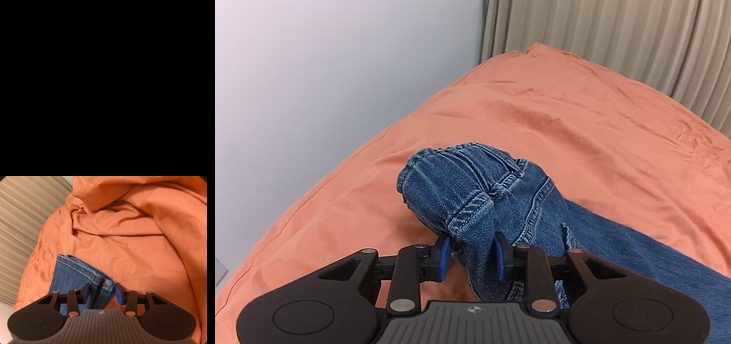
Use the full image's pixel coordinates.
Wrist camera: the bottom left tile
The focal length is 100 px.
Query: Next, the distance between the leg cuffs at pixel (82,270) and the point at (151,292).
Result: 0.113 m
Query: Depth reading at the leg cuffs at pixel (82,270)?
Result: 0.161 m
Query: The point at (119,279) — depth?
Result: 0.145 m
Query: Measure how much further back the point at (169,232) is relative to the point at (151,292).
Result: 0.022 m
Query: Where along the depth axis is the point at (180,224), counting from the camera?
Result: 0.081 m
